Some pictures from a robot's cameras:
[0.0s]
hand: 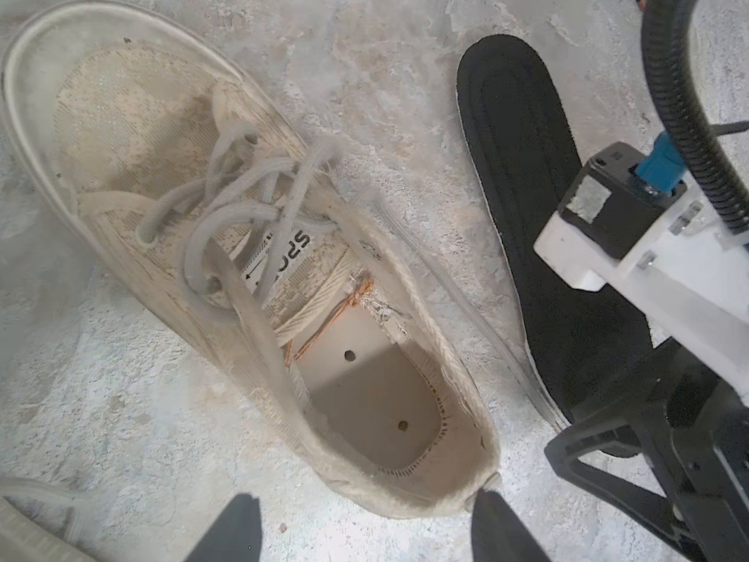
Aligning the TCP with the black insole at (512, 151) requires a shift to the right.
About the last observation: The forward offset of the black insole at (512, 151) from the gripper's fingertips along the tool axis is 7.7 inches.
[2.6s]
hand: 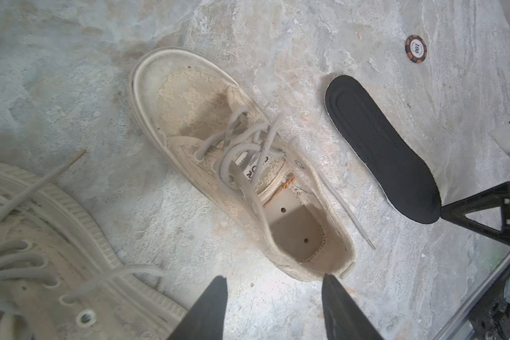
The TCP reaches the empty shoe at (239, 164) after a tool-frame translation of 1.1 inches left, 0.8 inches up and 3.0 inches forward.
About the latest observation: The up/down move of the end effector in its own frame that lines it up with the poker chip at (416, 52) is 3.6 inches up.
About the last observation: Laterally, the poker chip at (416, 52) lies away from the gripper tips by 8.3 inches right.
